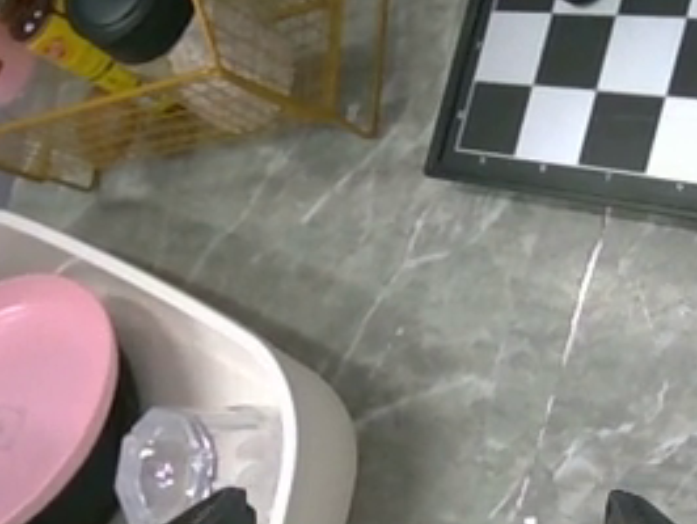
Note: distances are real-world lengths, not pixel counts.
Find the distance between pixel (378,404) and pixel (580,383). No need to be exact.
~12 cm
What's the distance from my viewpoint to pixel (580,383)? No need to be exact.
~47 cm
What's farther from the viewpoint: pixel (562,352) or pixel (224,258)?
pixel (224,258)
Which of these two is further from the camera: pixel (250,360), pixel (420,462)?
pixel (250,360)
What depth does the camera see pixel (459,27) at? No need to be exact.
~56 cm
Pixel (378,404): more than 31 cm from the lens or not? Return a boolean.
true
